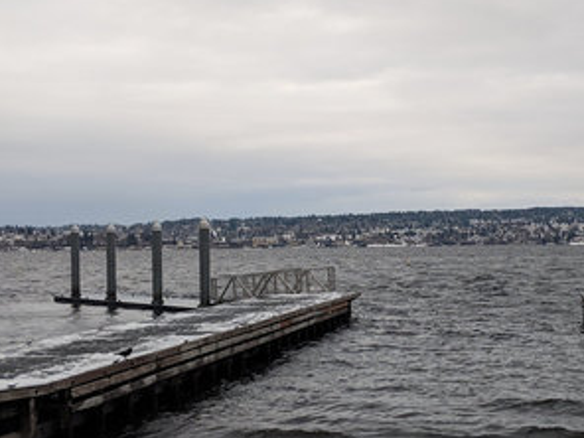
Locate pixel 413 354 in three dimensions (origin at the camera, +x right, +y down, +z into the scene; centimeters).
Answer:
(371, 414, 2625)

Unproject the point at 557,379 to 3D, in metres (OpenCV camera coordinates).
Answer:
(6.44, 3.93, 20.47)

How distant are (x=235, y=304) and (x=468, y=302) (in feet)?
64.6

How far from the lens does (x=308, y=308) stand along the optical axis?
2987cm

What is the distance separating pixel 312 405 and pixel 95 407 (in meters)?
5.20

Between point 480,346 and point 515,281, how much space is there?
1665 inches

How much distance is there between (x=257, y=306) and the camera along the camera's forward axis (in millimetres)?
30170

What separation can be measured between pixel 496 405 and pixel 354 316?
22.5m

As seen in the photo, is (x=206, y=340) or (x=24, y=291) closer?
(x=206, y=340)

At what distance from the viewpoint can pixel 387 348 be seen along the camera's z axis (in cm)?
2785

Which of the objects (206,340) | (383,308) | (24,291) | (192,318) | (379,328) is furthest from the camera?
(24,291)

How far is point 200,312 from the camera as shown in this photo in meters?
28.3

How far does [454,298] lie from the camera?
50.3 metres

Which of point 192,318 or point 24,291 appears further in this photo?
point 24,291

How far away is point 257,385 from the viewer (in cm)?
2134

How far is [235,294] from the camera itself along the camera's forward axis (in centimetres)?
3821

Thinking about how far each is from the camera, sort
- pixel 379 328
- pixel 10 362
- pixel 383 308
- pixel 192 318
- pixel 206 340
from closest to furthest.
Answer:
pixel 10 362, pixel 206 340, pixel 192 318, pixel 379 328, pixel 383 308

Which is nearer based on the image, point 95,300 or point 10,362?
point 10,362

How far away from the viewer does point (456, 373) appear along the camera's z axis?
21.8 meters

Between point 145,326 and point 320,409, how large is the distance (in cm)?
646

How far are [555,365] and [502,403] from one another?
6.16 m

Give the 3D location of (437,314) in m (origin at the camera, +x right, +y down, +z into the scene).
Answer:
(6.85, 4.54, 40.47)

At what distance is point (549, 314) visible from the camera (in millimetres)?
38901
